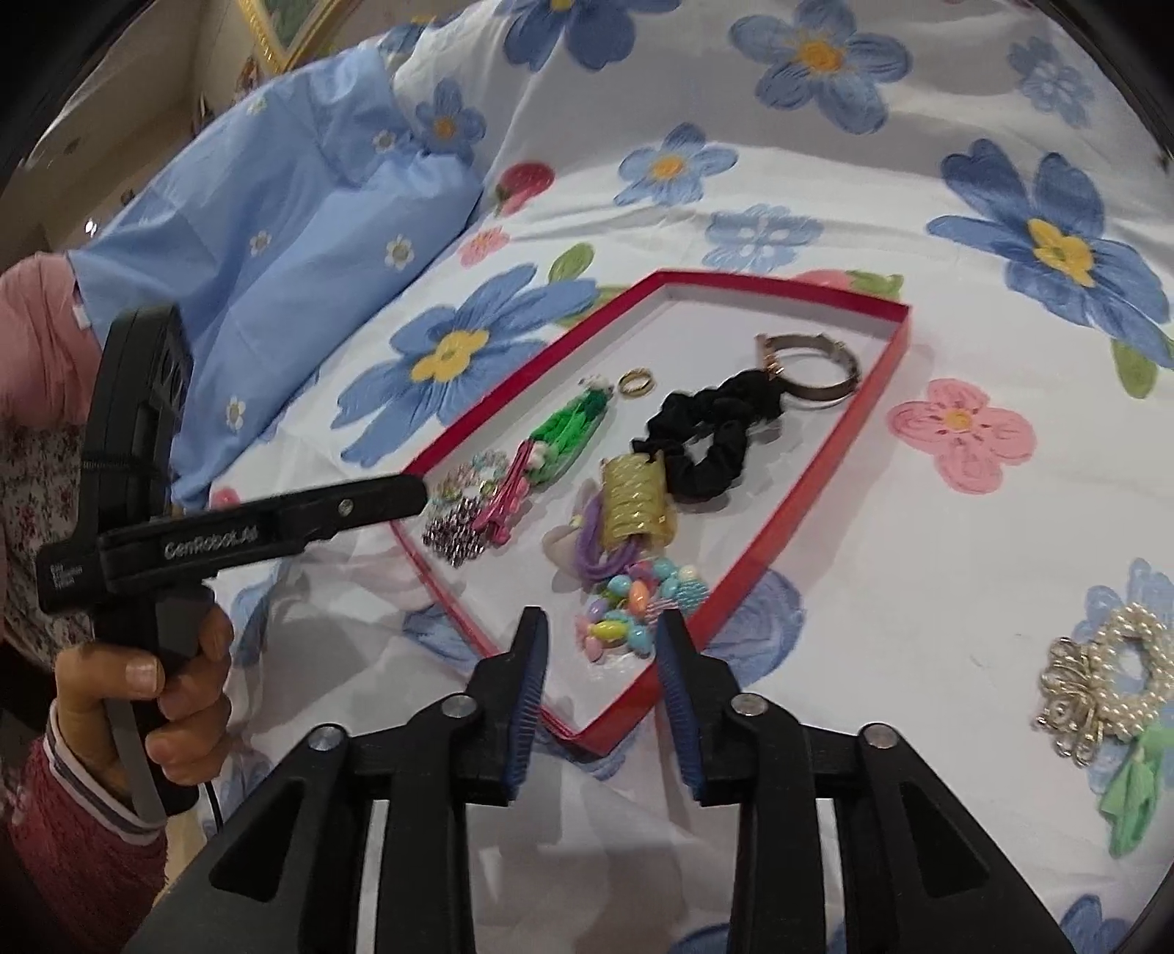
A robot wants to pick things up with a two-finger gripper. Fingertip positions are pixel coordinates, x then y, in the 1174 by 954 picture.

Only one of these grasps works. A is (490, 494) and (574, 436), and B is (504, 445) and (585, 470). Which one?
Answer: B

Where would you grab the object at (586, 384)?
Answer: [[517, 434], [586, 464]]

